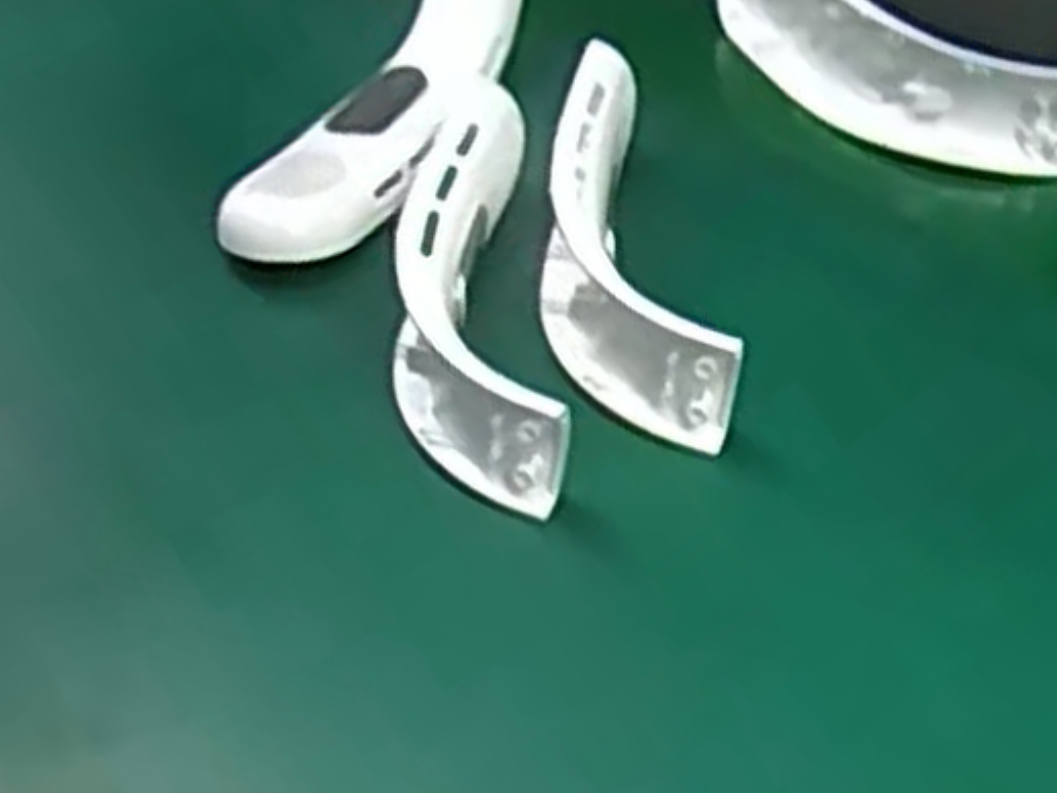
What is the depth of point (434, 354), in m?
0.491
